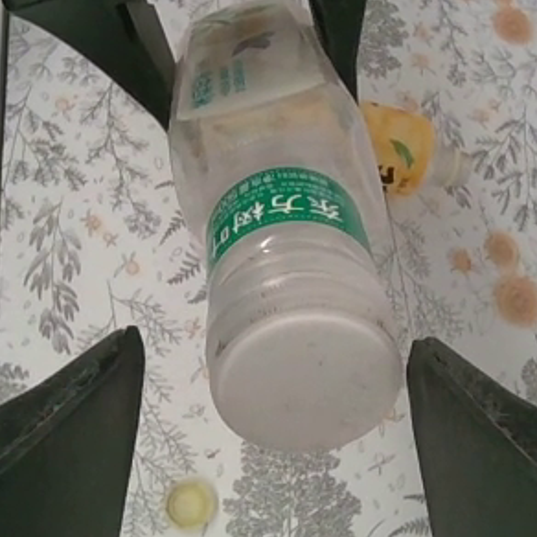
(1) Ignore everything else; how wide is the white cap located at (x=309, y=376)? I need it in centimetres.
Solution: About 3.8 cm.
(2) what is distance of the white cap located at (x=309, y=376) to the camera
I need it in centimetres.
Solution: About 14.2 cm.
